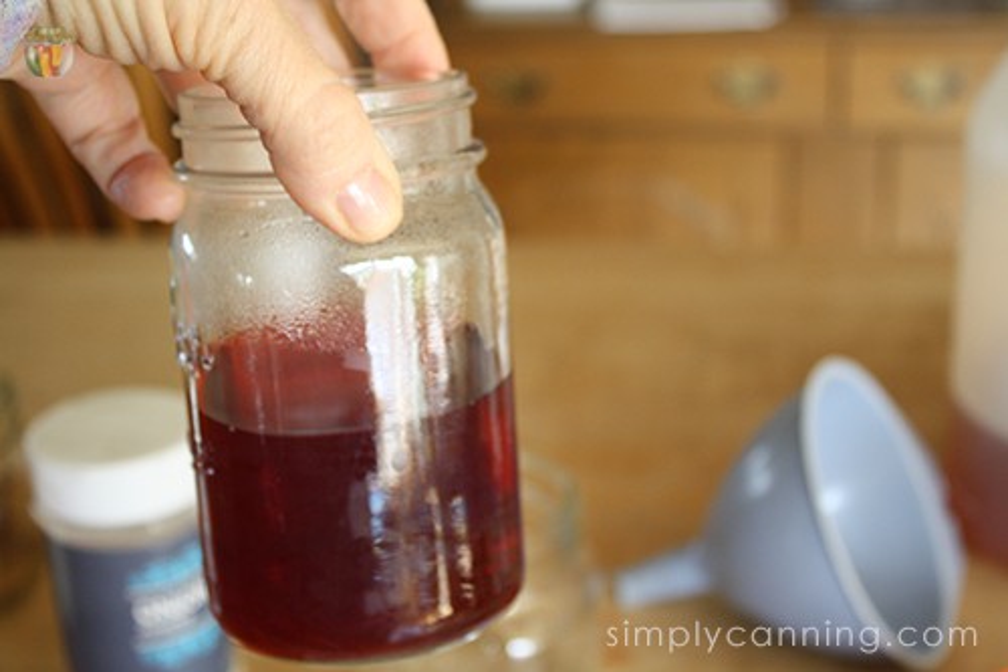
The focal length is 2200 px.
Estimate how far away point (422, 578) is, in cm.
53.7
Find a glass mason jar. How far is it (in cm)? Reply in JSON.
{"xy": [349, 390], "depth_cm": 52.7}
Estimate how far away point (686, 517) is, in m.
0.781
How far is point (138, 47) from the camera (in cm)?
47.1
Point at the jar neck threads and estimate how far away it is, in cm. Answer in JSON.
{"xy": [388, 105], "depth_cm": 52.3}
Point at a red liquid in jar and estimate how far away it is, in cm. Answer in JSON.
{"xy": [349, 505], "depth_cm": 52.9}
